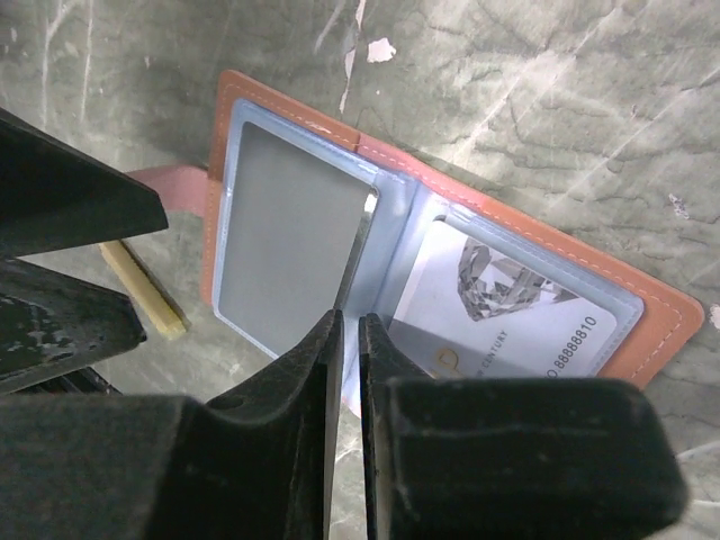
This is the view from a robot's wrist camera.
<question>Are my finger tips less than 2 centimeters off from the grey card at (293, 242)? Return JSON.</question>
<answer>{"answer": false}</answer>
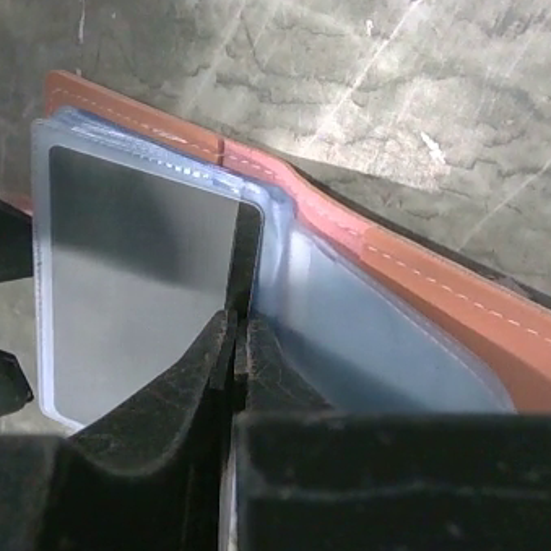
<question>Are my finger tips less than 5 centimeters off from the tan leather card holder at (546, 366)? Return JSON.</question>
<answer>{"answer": false}</answer>
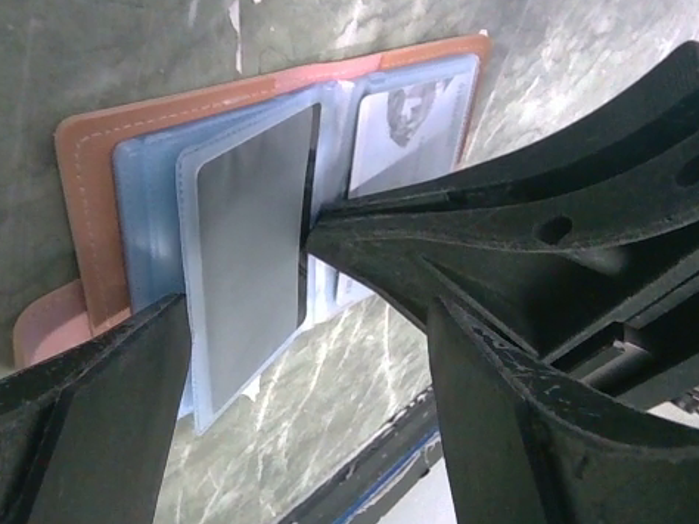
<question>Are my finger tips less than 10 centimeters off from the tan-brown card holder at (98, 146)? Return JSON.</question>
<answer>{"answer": true}</answer>
